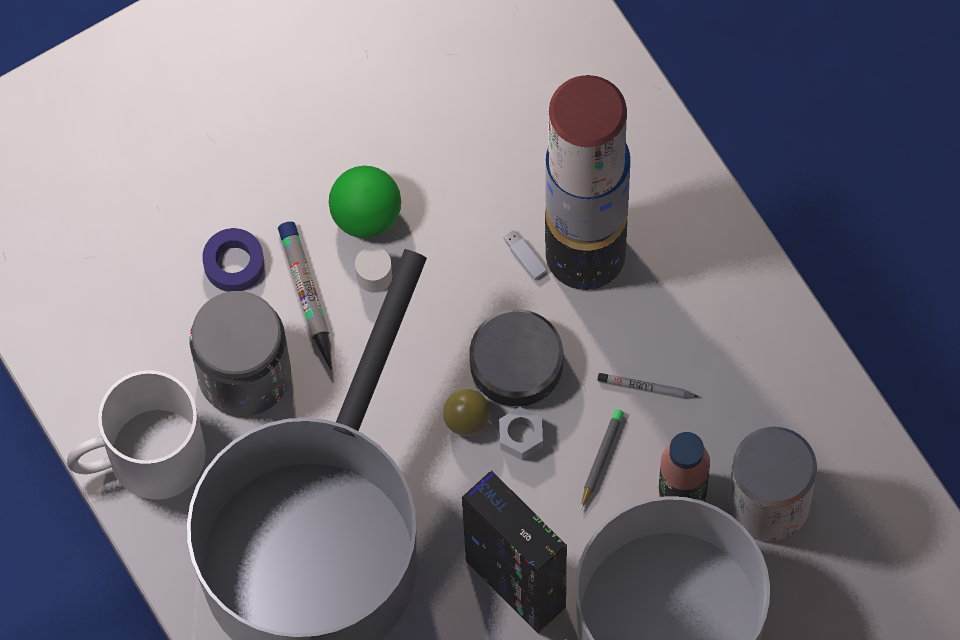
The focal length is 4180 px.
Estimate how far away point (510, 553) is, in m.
3.574
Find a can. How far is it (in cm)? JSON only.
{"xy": [587, 135], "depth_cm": 351.6}
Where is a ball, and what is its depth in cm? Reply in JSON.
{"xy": [365, 202], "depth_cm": 379.8}
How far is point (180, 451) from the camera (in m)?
3.679
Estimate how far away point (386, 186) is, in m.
3.808
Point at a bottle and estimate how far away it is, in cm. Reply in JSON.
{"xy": [684, 468], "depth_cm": 365.1}
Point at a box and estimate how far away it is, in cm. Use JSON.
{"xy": [514, 551], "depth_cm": 355.5}
